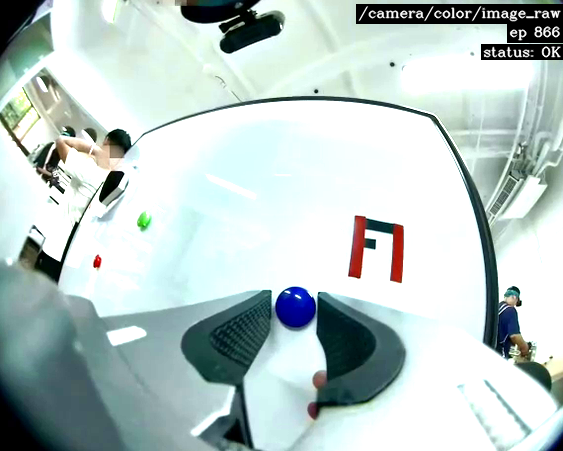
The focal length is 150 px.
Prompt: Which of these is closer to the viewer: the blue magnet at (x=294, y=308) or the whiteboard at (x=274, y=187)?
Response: The blue magnet.

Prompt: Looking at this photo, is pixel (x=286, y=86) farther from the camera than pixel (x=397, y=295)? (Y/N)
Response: Y.

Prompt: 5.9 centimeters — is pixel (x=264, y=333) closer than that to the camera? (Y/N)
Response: N.

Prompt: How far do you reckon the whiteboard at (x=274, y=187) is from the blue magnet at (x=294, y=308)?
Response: 12.6 centimeters.

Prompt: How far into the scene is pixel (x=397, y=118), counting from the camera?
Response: 19.1 centimeters.

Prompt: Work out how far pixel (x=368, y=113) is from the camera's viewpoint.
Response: 20.9 centimeters.

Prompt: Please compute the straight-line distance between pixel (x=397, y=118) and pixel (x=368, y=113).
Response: 5.7 centimeters.

